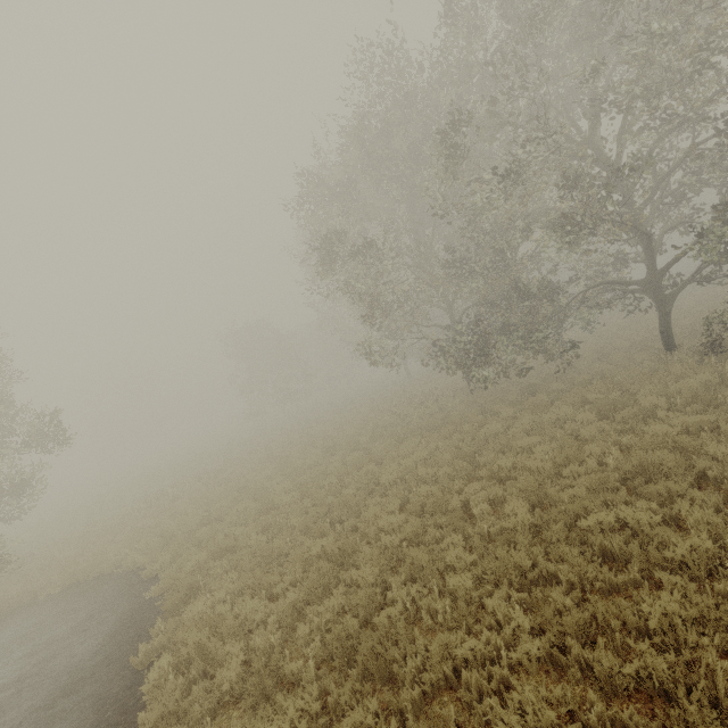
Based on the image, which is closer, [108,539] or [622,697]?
[622,697]

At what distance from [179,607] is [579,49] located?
72.2ft

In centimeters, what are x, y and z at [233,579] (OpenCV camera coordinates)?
(-317, 525, 887)

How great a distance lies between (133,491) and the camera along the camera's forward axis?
1016 inches

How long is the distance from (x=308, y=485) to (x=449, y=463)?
5.42 metres

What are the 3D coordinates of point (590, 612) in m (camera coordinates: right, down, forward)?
(2.91, 3.19, 4.67)

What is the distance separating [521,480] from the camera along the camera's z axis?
804cm

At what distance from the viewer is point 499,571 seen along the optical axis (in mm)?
5930

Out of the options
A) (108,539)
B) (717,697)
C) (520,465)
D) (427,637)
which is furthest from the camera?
(108,539)

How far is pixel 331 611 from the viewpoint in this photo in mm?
6520

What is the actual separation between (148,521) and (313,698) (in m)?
15.1

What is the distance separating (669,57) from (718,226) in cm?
483

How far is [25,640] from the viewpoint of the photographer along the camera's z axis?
10.4 metres

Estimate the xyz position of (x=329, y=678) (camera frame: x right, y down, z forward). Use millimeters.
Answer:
(-519, 4702, 5441)

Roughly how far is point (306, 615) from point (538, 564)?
4.36m

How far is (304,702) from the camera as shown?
188 inches

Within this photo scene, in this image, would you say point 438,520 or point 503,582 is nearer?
point 503,582

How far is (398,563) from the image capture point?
776 centimetres

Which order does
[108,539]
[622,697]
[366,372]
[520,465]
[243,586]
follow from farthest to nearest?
1. [366,372]
2. [108,539]
3. [520,465]
4. [243,586]
5. [622,697]

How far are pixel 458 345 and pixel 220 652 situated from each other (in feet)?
47.0

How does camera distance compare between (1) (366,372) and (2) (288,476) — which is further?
(1) (366,372)

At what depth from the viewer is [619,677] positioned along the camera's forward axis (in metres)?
4.00

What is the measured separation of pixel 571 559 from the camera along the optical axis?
553cm
